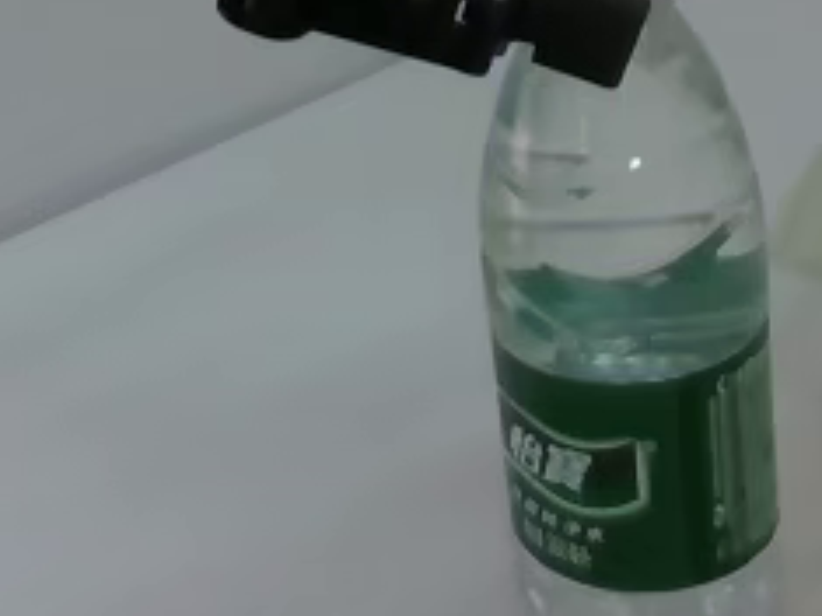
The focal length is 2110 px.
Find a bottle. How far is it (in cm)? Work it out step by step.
Position in the image: (624, 239)
Edge pixels: (488, 286), (764, 267)
Apparent size = √((764 − 488)² + (286 − 267)²) = 277 px
True size ≈ 5.8 cm
Distance from the camera = focal length × true size / apparent size = 2110 × 5.8 / 277 = 44.2 cm
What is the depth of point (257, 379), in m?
0.699
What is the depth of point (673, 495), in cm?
45.5
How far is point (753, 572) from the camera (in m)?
0.471
